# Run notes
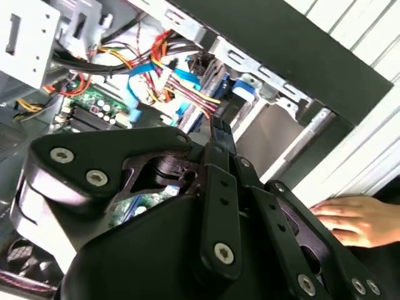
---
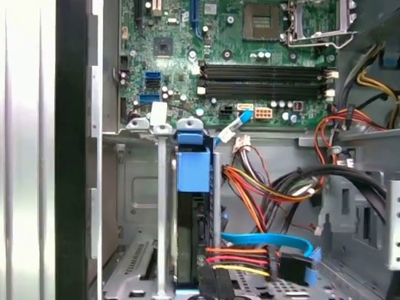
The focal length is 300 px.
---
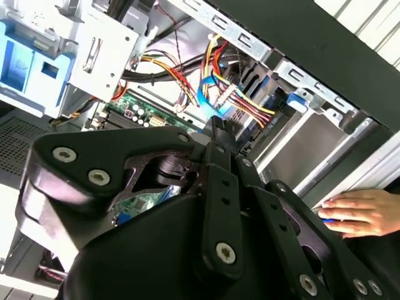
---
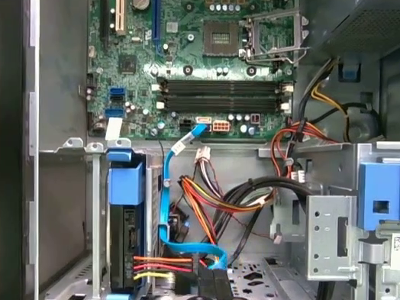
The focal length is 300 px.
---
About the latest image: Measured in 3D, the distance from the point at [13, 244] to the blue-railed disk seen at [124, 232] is 7.5 cm.
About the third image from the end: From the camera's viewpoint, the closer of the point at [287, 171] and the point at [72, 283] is the point at [72, 283].
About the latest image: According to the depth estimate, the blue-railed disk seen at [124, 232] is 22.1 cm from the camera.
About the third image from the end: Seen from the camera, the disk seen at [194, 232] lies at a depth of 20.4 cm.
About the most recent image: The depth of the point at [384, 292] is 21.4 cm.
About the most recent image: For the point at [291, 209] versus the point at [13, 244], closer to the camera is the point at [13, 244].
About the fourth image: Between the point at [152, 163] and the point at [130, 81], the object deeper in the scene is the point at [130, 81].
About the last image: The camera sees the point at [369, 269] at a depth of 21.3 cm.
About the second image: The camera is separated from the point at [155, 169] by 35.5 cm.
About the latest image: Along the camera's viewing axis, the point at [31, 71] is 21.0 cm out.
